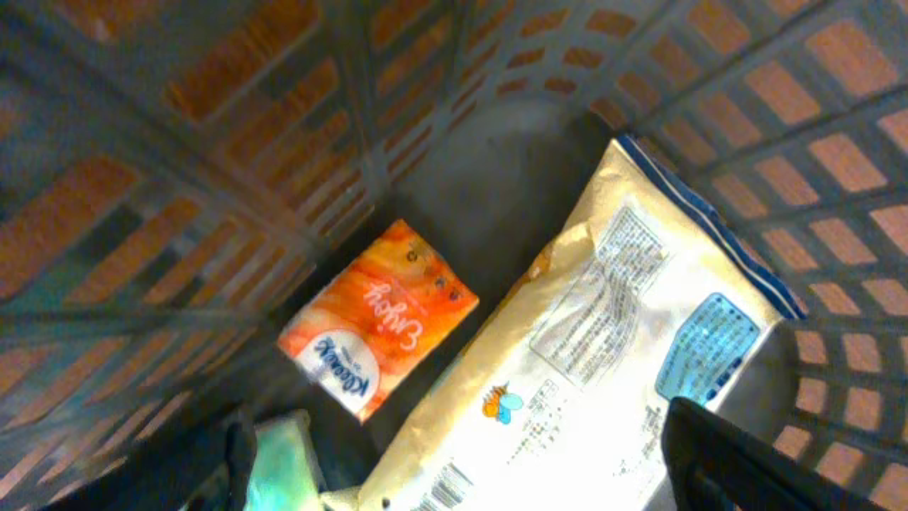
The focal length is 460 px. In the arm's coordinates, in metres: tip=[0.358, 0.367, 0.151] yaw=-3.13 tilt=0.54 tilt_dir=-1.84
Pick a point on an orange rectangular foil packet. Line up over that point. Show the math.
Orange rectangular foil packet: pixel (378, 338)
Spot straight below the gripper: (414, 352)
Offset right in the image ≈ -0.015 m
Offset up in the image ≈ 0.006 m
Image right, in the arm's axes = (cos(yaw), sin(yaw)) = (cos(-3.13), sin(-3.13)) = (-1.000, -0.012)
Image up, in the arm's axes = (-sin(yaw), cos(yaw)) = (0.012, -1.000)
Move = offset right × image right + offset up × image up = -0.015 × (-1.000, -0.012) + 0.006 × (0.012, -1.000) = (0.015, -0.006) m
New position = tip + move = (0.358, 0.367) + (0.015, -0.006) = (0.373, 0.361) m
Distance to move = √(0.015² + (-0.006)²) = 0.016 m
Lined up before moving (within 0.02 m)? 0.016 < 0.02, so yes
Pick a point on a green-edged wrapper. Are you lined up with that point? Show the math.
Green-edged wrapper: pixel (284, 453)
Spot straight below the gripper: (414, 352)
Offset right in the image ≈ -0.051 m
Offset up in the image ≈ -0.041 m
Image right, in the arm's axes = (cos(yaw), sin(yaw)) = (cos(-3.13), sin(-3.13)) = (-1.000, -0.012)
Image up, in the arm's axes = (-sin(yaw), cos(yaw)) = (0.012, -1.000)
Move = offset right × image right + offset up × image up = -0.051 × (-1.000, -0.012) + (-0.041) × (0.012, -1.000) = (0.051, 0.042) m
New position = tip + move = (0.358, 0.367) + (0.051, 0.042) = (0.409, 0.409) m
Distance to move = √(0.051² + 0.042²) = 0.066 m
Lined up (within 0.02 m)? 0.066 ≥ 0.02, so no
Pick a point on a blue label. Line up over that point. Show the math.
Blue label: pixel (710, 348)
Spot straight below the gripper: (414, 352)
Offset right in the image ≈ 0.141 m
Offset up in the image ≈ -0.001 m
Image right, in the arm's axes = (cos(yaw), sin(yaw)) = (cos(-3.13), sin(-3.13)) = (-1.000, -0.012)
Image up, in the arm's axes = (-sin(yaw), cos(yaw)) = (0.012, -1.000)
Move = offset right × image right + offset up × image up = 0.141 × (-1.000, -0.012) + (-0.001) × (0.012, -1.000) = (-0.141, -0.001) m
New position = tip + move = (0.358, 0.367) + (-0.141, -0.001) = (0.217, 0.366) m
Distance to move = √((-0.141)² + (-0.001)²) = 0.141 m
Lined up before moving (within 0.02 m)? 0.141 ≥ 0.02, so no
